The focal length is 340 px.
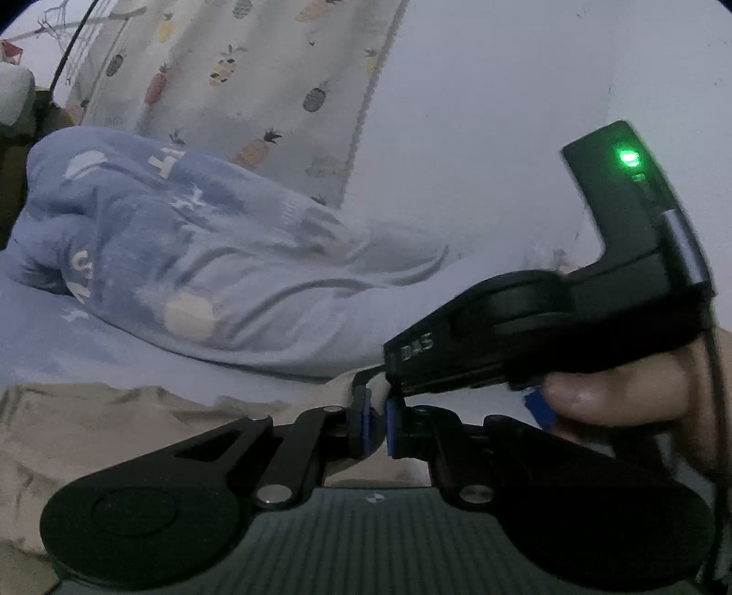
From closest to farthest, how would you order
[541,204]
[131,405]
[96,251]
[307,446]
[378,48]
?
[307,446] → [131,405] → [96,251] → [378,48] → [541,204]

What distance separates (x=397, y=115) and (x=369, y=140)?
0.426 feet

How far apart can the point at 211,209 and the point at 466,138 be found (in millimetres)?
870

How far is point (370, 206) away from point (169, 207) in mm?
683

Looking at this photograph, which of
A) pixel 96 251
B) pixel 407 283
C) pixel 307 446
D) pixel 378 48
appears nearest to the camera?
pixel 307 446

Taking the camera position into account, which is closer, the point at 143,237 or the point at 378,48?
the point at 143,237

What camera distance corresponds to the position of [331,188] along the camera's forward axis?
1.024 meters

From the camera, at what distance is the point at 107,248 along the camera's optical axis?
0.408 meters

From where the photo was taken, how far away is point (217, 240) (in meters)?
0.517

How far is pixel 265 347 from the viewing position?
1.578 feet

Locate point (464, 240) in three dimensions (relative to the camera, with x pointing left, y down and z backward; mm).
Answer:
(-299, -254, -1157)

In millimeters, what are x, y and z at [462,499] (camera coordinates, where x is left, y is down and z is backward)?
(-16, 36, -57)

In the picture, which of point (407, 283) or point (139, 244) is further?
point (407, 283)

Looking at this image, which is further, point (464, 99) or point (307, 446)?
point (464, 99)

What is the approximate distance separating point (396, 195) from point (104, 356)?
0.939 m

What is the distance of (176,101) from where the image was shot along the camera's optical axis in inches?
31.19

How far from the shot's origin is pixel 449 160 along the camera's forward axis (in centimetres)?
105.6

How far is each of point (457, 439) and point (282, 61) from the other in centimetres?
117.0

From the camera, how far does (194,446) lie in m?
0.072

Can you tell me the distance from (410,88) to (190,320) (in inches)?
38.72

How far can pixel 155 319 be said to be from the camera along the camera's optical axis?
1.403ft

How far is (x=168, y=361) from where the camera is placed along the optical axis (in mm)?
421

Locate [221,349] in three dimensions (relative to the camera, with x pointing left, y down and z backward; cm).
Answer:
(23.1, 5.5, -46.3)
